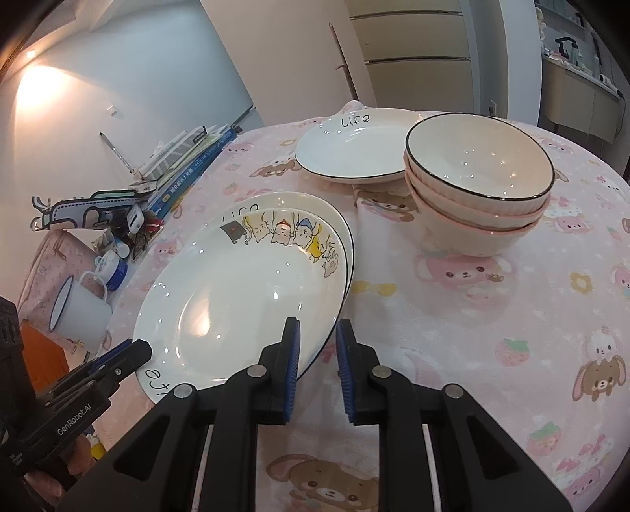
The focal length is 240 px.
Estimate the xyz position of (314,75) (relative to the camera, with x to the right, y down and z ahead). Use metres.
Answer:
(0.005, -1.252, 1.254)

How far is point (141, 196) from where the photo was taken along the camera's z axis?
0.397 metres

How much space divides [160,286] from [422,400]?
229 millimetres

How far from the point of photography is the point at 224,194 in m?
0.356

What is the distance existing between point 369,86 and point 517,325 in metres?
1.454

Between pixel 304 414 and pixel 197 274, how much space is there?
0.158 meters

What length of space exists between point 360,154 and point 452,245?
20.5 cm

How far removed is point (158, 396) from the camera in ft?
0.429

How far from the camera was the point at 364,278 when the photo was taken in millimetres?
187

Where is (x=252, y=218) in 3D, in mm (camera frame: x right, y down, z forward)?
(-55, -40, 210)

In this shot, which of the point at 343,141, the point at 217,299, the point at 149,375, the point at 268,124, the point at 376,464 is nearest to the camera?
the point at 376,464

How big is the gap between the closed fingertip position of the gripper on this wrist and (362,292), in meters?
0.064

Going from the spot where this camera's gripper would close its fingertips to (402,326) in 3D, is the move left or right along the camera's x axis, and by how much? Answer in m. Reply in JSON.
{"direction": "right", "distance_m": 0.061}

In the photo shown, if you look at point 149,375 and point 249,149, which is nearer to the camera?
point 149,375

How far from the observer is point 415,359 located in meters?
0.143

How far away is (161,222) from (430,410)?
474 millimetres

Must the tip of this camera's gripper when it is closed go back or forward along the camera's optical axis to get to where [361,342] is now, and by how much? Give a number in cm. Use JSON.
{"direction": "forward", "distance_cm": 3.4}

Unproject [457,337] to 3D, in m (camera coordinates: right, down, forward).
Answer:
(0.101, 0.052, 0.142)

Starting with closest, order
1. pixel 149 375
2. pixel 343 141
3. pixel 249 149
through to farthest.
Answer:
pixel 149 375
pixel 343 141
pixel 249 149

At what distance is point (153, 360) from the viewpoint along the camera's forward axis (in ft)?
0.509

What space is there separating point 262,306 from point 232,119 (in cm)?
368.3

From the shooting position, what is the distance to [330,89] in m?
1.329

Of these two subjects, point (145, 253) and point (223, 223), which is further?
point (145, 253)

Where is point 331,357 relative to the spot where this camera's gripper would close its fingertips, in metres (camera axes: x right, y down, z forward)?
(0.012, 0.032, 0.037)

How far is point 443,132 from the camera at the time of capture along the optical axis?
0.516 ft

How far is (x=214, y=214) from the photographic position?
33.2cm

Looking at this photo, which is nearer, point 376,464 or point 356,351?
point 356,351
